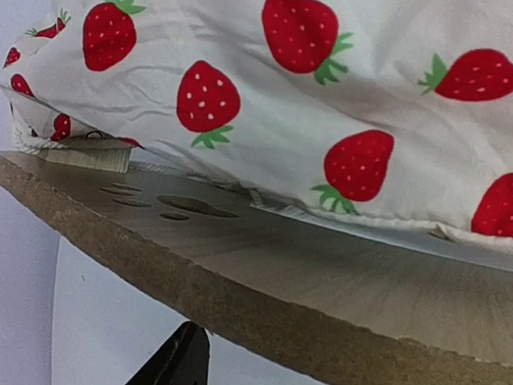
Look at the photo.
Looking at this photo, what's the depth of the strawberry blanket seen at (416, 69)?
(A) 6.5 centimeters (B) 3.4 centimeters (C) 1.8 centimeters
(A)
does the gripper need to shift right to line up with the strawberry blanket seen at (416, 69)
(A) Yes (B) No
(A)
